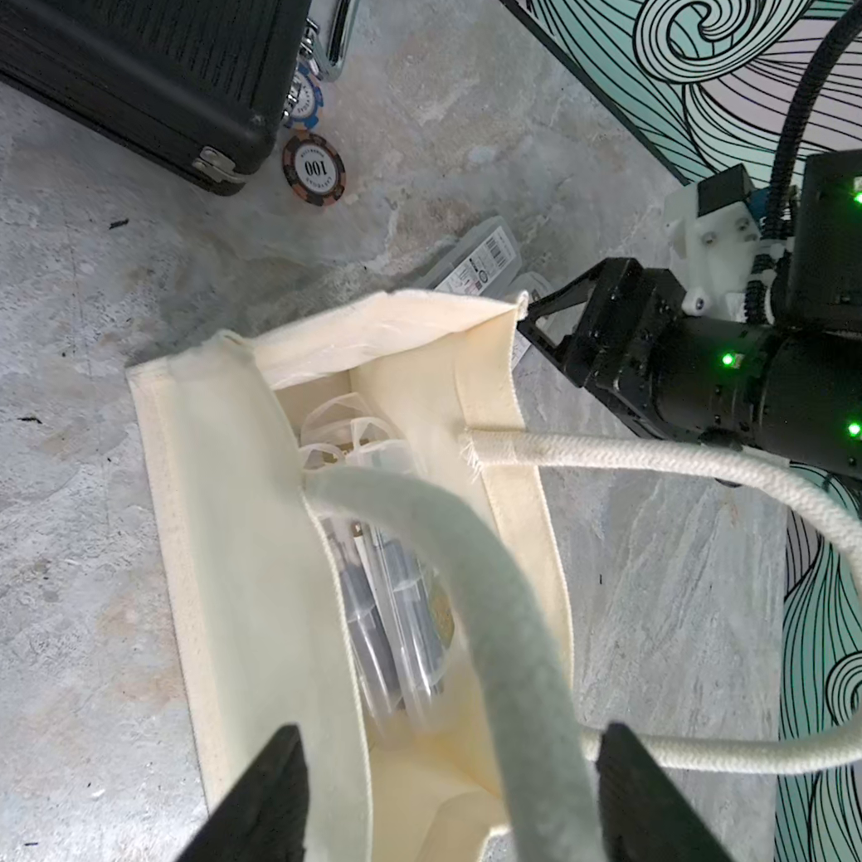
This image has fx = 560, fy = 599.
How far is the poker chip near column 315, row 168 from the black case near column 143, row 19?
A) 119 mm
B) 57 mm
A
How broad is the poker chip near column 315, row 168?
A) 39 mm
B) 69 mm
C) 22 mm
A
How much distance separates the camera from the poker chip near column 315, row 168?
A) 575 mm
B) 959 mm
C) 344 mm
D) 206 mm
C
